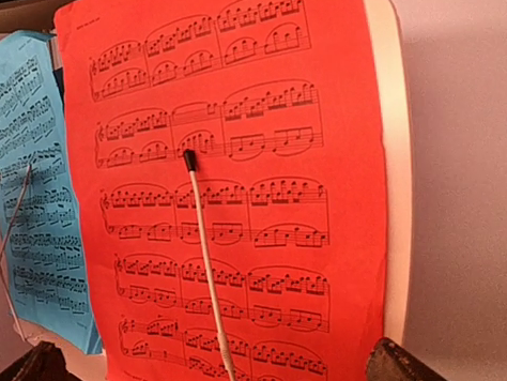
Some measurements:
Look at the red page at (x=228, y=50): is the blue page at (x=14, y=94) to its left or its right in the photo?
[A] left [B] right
A
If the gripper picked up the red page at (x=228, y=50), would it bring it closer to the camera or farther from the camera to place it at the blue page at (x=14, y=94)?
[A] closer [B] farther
B
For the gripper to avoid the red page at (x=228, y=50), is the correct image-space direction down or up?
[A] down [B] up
A
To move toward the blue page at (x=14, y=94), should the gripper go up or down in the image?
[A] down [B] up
B
